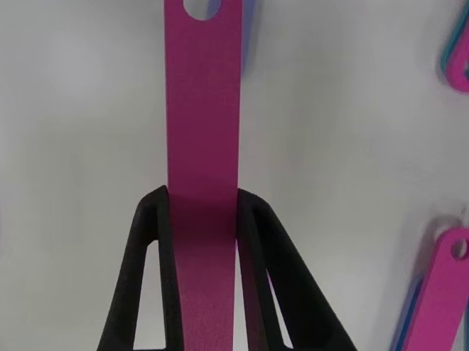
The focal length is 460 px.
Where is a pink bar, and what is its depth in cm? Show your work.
Pixel: (204, 149)
Edge pixels: (169, 198), (236, 198)
Span in the image = 236 - 169 = 67 px
Physical span: about 1.8 cm
Distance = focal length * physical span / span in the image = 460 * 1.8 / 67 = 12.4 cm
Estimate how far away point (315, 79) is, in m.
0.19
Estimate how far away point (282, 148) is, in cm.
19.3
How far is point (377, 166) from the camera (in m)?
0.20
